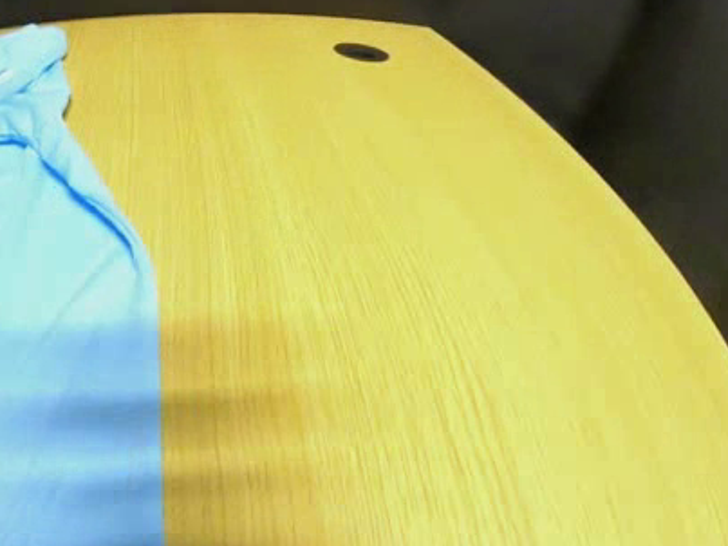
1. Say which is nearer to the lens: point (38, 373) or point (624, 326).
Point (38, 373).
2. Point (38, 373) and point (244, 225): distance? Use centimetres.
14cm.
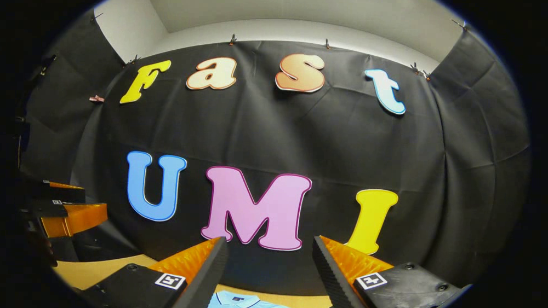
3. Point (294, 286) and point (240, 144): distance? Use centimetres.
64cm.
